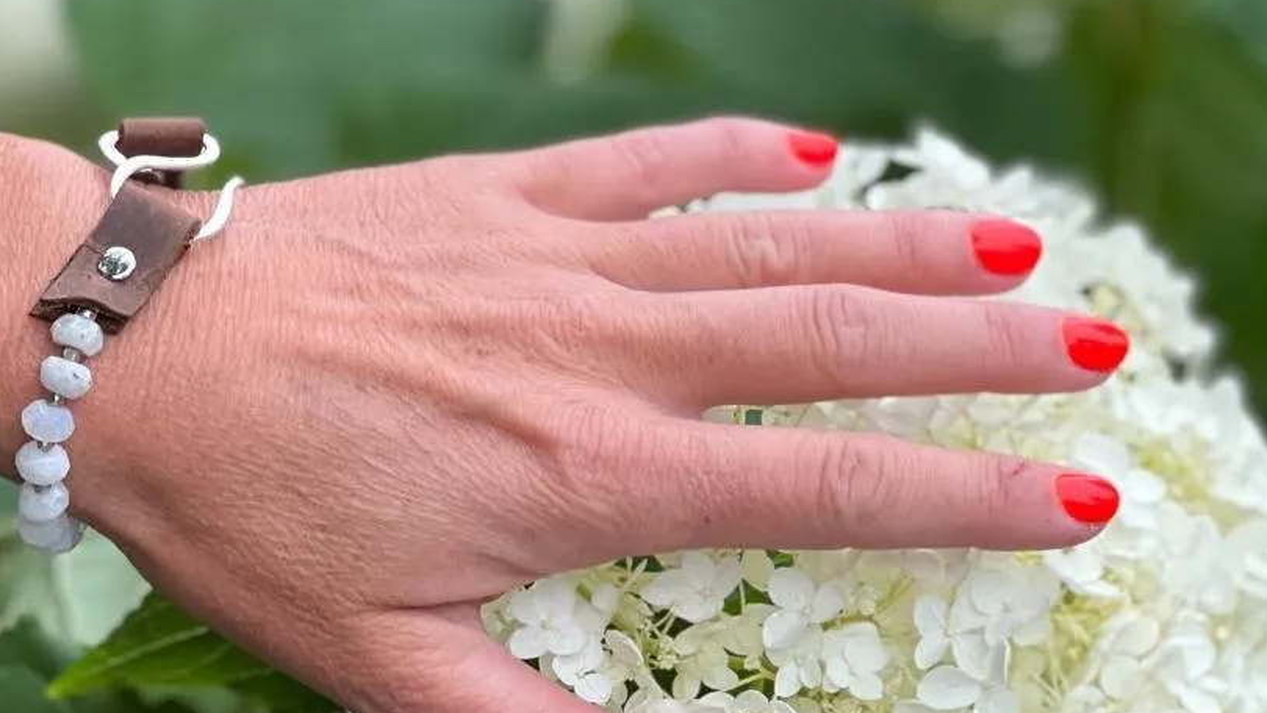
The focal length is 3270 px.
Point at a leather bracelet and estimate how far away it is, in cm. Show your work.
Position in the image: (108, 299)
Endpoints: (21, 540), (175, 119)
Apparent span = sqrt((175 - 21)**2 + (540 - 119)**2) = 448 px
True span ~ 7.0 cm
Distance from the camera = focal length * true span / apparent span = 3270 * 7.0 / 448 = 51.1 cm
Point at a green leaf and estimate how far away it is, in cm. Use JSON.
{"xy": [807, 28], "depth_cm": 77.5}
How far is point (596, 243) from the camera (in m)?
0.528
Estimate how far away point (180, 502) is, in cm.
50.8
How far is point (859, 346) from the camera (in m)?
0.510
